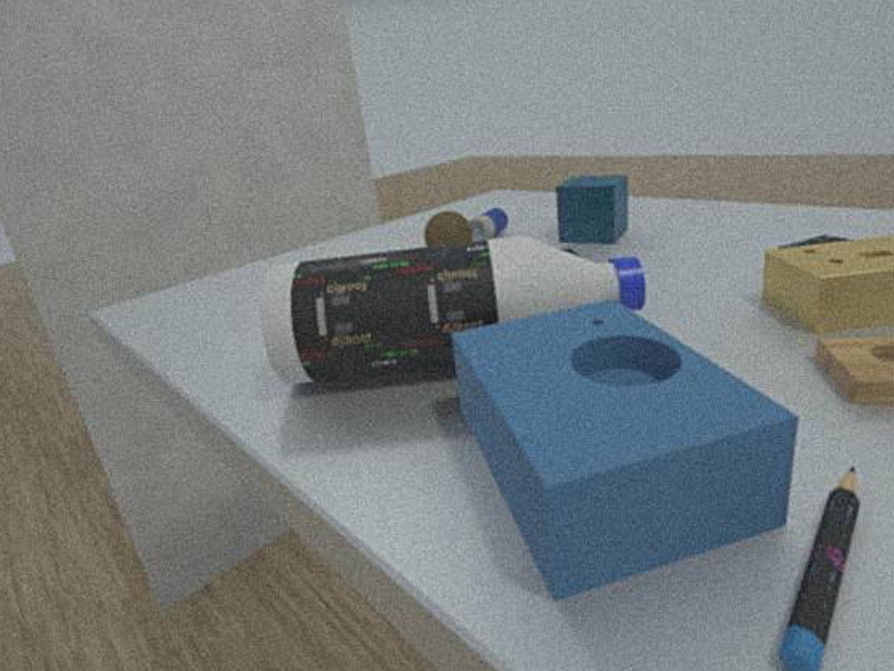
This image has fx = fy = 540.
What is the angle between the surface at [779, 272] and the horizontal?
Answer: approx. 90°
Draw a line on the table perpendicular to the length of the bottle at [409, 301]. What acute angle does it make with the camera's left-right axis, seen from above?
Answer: approx. 86°
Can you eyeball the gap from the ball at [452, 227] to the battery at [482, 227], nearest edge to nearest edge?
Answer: approx. 22 millimeters
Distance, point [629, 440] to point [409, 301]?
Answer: approx. 138 millimeters
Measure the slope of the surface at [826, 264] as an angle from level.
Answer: approx. 1°
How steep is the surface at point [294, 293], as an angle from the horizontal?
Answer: approx. 42°
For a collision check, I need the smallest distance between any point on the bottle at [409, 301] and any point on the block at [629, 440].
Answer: approx. 13 millimeters
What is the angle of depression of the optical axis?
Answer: approx. 24°
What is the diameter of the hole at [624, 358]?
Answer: approx. 40 millimeters
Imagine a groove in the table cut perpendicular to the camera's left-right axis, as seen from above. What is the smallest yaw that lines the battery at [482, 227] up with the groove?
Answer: approx. 34°
